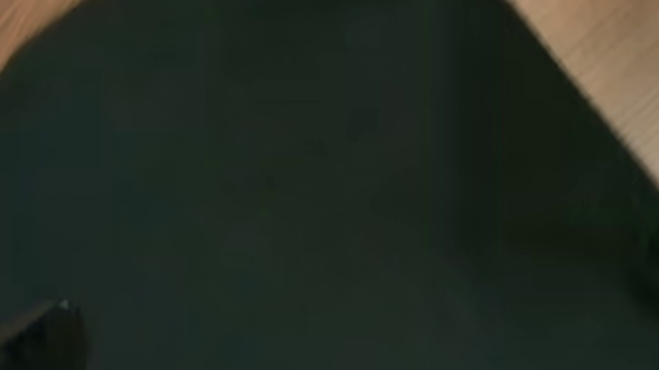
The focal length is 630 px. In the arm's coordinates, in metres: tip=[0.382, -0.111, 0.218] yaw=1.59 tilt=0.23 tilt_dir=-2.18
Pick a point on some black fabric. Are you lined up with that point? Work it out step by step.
Black fabric: pixel (289, 158)
Spot straight below the gripper: (465, 46)
Offset right in the image ≈ -0.093 m
Offset up in the image ≈ -0.066 m
Image right, in the arm's axes = (cos(yaw), sin(yaw)) = (cos(1.59), sin(1.59)) = (-0.019, 1.000)
Image up, in the arm's axes = (-sin(yaw), cos(yaw)) = (-1.000, -0.019)
Move = offset right * image right + offset up * image up = -0.093 * (-0.019, 1.000) + (-0.066) * (-1.000, -0.019) = (0.068, -0.092) m
New position = tip + move = (0.382, -0.111) + (0.068, -0.092) = (0.450, -0.203) m
Length of the move = sqrt(0.068^2 + (-0.092)^2) = 0.114 m
Lined up (within 0.02 m)? 0.114 >= 0.02, so no
